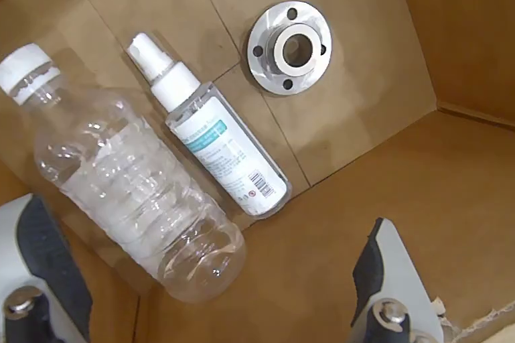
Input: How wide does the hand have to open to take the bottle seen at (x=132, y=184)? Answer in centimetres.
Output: 7
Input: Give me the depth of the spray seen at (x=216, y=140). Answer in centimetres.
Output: 20
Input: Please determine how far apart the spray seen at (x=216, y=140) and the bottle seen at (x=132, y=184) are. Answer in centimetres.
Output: 6
